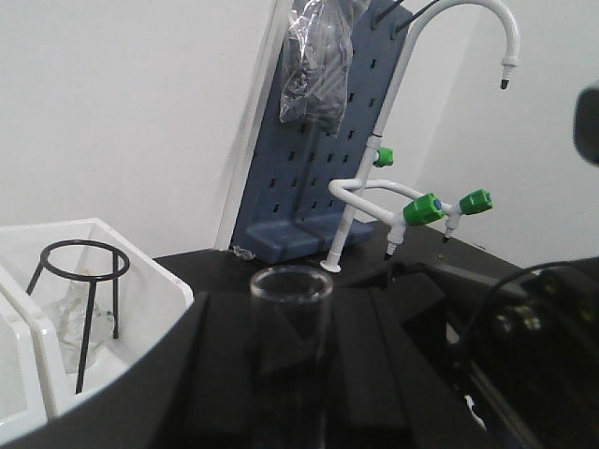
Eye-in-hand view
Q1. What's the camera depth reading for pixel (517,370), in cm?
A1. 12 cm

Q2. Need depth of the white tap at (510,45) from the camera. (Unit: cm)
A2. 71 cm

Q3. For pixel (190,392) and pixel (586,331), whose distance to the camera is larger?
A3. Pixel (586,331)

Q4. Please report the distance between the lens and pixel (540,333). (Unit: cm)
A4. 12 cm

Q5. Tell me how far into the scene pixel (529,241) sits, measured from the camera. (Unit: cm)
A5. 131 cm

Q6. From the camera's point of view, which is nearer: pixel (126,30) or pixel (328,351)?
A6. Pixel (328,351)

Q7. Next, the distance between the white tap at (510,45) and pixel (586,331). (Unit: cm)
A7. 71 cm

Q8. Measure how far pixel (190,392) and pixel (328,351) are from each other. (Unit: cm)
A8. 3 cm

